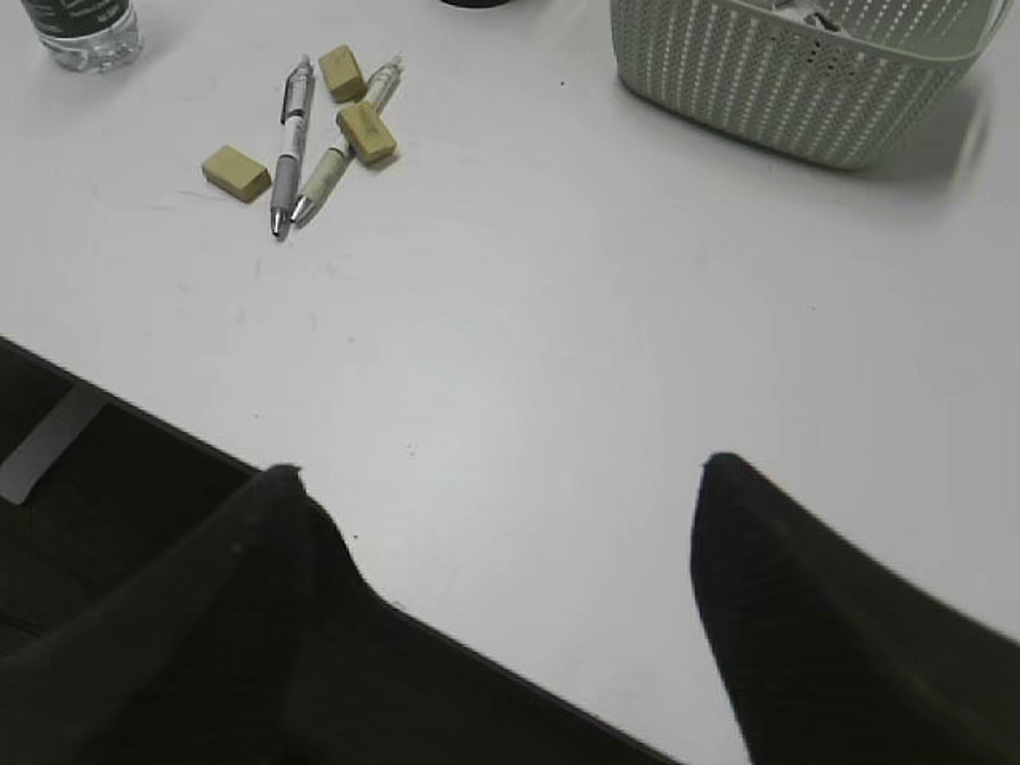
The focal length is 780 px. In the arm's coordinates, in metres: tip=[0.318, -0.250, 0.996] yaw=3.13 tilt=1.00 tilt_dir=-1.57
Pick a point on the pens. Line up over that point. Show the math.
Pens: pixel (295, 144)
Spot straight below the gripper: (512, 718)
Gap right in the image ~ -0.120 m
Gap up in the image ~ 0.310 m
Image right, in the arm's axes = (cos(yaw), sin(yaw)) = (cos(3.13), sin(3.13)) = (-1.000, 0.012)
Image up, in the arm's axes = (-sin(yaw), cos(yaw)) = (-0.012, -1.000)
Move = gap right * image right + gap up * image up = -0.120 * (-1.000, 0.012) + 0.310 * (-0.012, -1.000) = (0.116, -0.311) m
Goal = tip + move = (0.318, -0.250) + (0.116, -0.311) = (0.434, -0.561) m
Distance to move = sqrt(0.116**2 + (-0.311)**2) = 0.332 m
Lined up already (within 0.02 m)? 0.332 >= 0.02, so no
